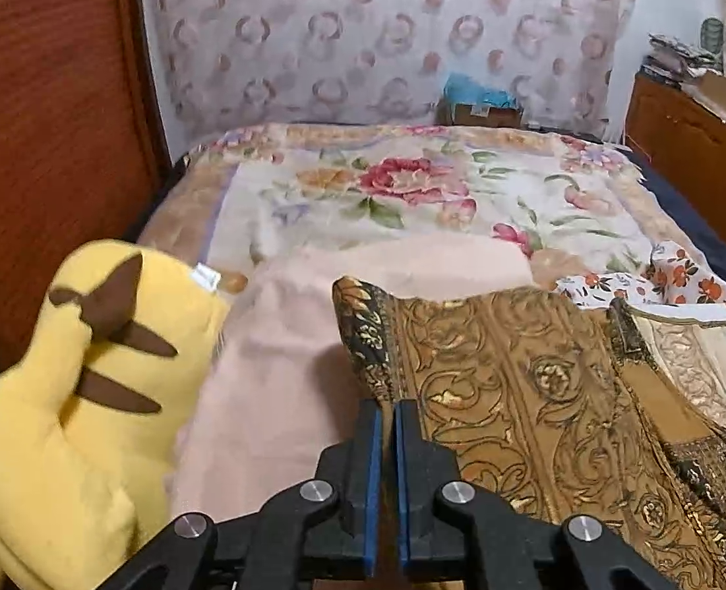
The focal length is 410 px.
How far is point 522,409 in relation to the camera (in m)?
0.141

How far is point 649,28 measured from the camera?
1.330m

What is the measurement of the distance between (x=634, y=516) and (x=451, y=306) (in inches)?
4.62

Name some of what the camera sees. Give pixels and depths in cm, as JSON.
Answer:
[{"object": "brown patterned shirt", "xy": [566, 399], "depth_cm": 14.6}]

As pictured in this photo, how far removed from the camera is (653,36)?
4.282ft

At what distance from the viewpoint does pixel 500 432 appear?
132mm

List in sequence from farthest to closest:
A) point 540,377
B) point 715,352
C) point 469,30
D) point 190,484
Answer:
point 469,30 → point 715,352 → point 540,377 → point 190,484

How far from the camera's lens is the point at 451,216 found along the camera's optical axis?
767 millimetres

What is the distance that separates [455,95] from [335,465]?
1.836 metres

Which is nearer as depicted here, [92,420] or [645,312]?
[645,312]

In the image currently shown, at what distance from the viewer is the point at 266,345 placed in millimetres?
175

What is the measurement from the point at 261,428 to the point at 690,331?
0.253m

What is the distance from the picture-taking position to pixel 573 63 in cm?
151.4

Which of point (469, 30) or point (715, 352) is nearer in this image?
point (715, 352)

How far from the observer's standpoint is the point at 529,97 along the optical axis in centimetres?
165.7

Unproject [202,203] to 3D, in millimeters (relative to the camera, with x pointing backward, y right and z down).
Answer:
(-765, -324, -186)

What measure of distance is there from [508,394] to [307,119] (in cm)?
185.5

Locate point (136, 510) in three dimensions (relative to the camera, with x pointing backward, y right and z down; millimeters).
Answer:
(-252, -183, 166)
